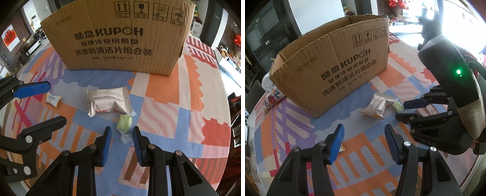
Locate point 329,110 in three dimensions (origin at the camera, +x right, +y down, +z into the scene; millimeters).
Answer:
(-81, 18, 206)

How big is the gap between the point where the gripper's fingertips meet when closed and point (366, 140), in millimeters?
50

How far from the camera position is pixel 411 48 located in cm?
30.3

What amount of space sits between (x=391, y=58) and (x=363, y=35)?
17.9 cm

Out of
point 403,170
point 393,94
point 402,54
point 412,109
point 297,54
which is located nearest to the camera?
point 403,170

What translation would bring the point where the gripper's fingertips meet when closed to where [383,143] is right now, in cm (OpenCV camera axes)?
(3.6, 4.0, 2.6)

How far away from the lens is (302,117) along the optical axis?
0.679 feet

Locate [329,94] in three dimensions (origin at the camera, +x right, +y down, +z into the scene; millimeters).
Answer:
(-68, -16, 174)

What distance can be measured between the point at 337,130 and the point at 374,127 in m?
0.088

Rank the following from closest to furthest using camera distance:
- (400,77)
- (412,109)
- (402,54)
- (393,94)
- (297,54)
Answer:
(297,54)
(412,109)
(393,94)
(400,77)
(402,54)

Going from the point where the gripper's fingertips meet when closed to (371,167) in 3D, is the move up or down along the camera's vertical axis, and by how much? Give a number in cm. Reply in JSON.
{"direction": "down", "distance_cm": 8.3}

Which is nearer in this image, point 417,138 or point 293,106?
point 417,138

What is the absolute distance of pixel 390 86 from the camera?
0.217 metres

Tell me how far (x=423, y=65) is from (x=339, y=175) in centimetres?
37.6

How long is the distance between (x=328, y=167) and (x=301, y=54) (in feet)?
0.649

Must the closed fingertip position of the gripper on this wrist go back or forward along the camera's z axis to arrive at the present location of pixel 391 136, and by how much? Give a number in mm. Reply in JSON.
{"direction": "back", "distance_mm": 39}

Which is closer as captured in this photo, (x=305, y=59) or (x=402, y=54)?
(x=305, y=59)

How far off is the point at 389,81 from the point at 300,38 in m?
0.260

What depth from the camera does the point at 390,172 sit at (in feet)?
0.416

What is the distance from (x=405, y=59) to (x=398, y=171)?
311 millimetres

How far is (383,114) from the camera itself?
18.5cm

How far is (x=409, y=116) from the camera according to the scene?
13.5 cm

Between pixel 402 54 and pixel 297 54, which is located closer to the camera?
pixel 297 54

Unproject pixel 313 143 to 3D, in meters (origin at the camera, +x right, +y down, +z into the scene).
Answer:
(-0.115, 0.091, 0.170)

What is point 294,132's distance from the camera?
0.617 feet

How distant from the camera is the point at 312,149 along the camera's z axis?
0.210ft

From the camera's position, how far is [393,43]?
33.4 cm
